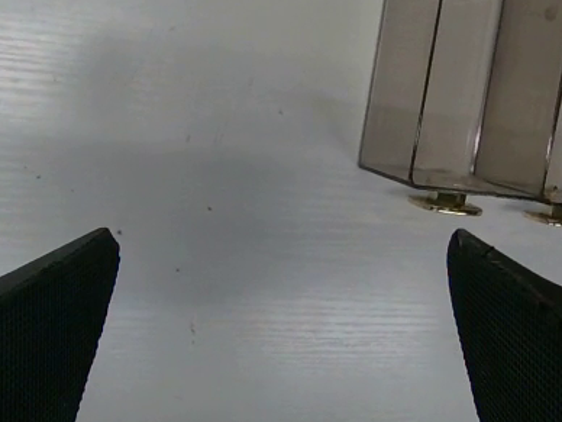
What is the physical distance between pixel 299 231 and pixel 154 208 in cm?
8.0

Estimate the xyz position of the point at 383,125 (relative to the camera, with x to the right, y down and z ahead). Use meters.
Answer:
(0.058, -0.049, 0.319)

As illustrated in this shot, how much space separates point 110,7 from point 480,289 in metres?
0.220

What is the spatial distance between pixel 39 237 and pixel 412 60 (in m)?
0.218

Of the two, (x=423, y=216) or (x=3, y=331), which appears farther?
(x=423, y=216)

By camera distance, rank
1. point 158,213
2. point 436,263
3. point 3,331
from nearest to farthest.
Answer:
point 3,331 → point 158,213 → point 436,263

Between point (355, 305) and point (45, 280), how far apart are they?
0.250m

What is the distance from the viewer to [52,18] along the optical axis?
25.7cm

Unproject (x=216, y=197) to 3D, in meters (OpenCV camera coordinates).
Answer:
(-0.034, -0.007, 0.300)

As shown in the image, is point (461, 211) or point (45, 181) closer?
point (45, 181)

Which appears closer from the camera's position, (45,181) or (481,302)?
(481,302)

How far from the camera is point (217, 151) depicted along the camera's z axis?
295mm

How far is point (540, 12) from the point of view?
33.9 centimetres

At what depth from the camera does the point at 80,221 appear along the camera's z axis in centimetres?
28.1

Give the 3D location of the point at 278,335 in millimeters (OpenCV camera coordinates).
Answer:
(-1, 70, 329)

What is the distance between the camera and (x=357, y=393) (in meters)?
0.355

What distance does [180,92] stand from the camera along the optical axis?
0.927 ft

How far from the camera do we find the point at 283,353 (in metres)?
0.333

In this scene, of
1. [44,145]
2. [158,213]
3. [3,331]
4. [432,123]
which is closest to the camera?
[3,331]

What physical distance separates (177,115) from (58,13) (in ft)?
0.233

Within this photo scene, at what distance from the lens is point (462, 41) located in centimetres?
32.6

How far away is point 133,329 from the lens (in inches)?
11.87

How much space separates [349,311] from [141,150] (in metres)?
0.153
